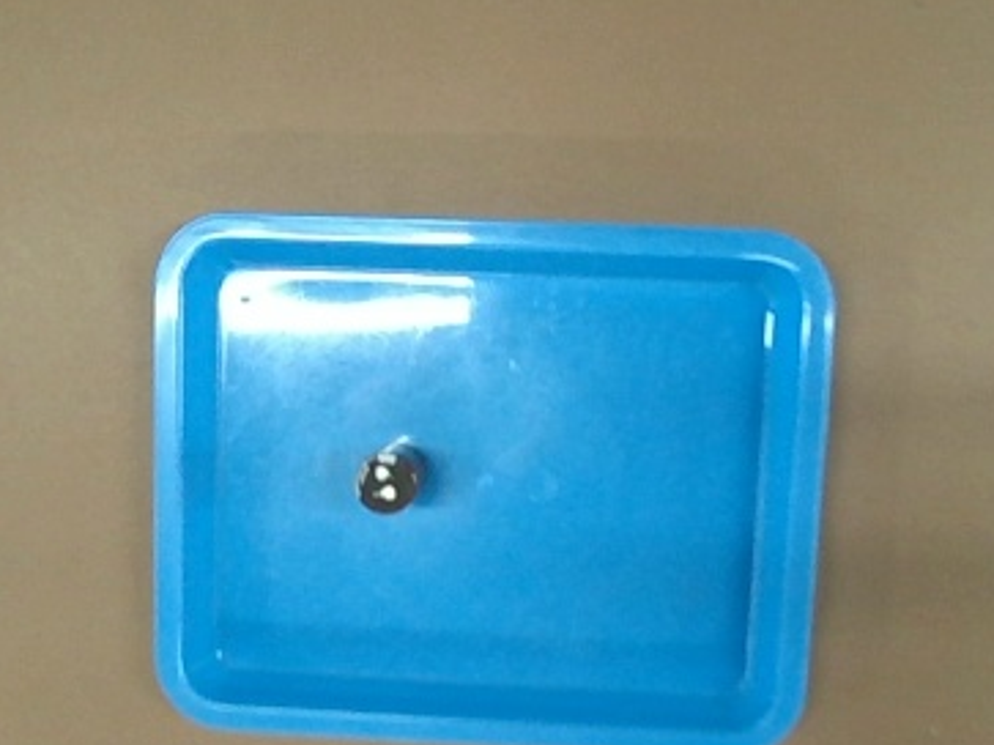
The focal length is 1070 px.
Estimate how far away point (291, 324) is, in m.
0.552
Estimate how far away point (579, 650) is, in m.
0.568
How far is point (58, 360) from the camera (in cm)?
56.1
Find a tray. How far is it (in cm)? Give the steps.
Position in the image: (488, 239)
Edges: (153, 473), (824, 497)
Span in the image = sqrt((824 - 153)^2 + (497 - 473)^2) = 671 px
Actual span ≈ 34.0 cm
Depth = focal length * actual span / span in the image = 1070 * 34.0 / 671 = 54.2 cm
